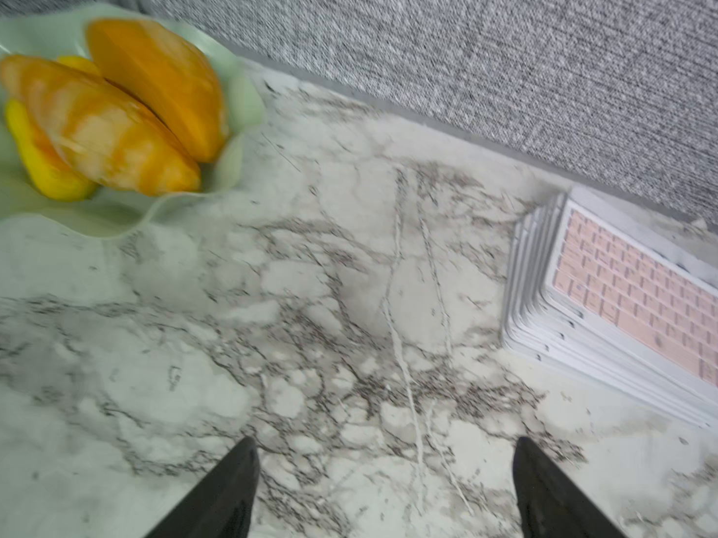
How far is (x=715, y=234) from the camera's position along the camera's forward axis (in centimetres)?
41.7

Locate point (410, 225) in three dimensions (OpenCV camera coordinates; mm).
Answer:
(55, -42, 334)

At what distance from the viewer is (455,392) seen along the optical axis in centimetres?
27.1

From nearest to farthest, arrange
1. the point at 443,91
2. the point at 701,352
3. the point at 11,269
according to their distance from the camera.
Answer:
the point at 11,269 → the point at 701,352 → the point at 443,91

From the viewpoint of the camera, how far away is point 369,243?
1.037ft

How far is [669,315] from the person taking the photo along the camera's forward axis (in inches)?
11.65

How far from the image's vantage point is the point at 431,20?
35.9 cm

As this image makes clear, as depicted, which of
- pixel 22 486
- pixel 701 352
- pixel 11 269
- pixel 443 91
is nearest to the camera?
pixel 22 486

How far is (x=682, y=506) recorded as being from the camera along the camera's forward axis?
264mm

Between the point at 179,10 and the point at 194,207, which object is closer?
the point at 194,207

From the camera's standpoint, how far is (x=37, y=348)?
23.2cm

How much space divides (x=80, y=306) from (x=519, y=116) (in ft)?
1.601

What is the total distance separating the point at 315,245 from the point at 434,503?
0.213 metres

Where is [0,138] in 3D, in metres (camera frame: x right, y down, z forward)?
(-0.252, -0.086, 0.243)

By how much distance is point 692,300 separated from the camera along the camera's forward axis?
0.309 meters

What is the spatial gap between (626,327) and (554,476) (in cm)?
29.5

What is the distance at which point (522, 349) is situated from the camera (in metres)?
0.295

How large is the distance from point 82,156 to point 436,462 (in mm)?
324

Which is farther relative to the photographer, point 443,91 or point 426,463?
point 443,91

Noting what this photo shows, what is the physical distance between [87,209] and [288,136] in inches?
7.34

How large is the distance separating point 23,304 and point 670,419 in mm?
547

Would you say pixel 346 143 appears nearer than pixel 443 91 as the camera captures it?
Yes

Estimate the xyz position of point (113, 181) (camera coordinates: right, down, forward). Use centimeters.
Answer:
(-17.8, -6.0, 24.8)
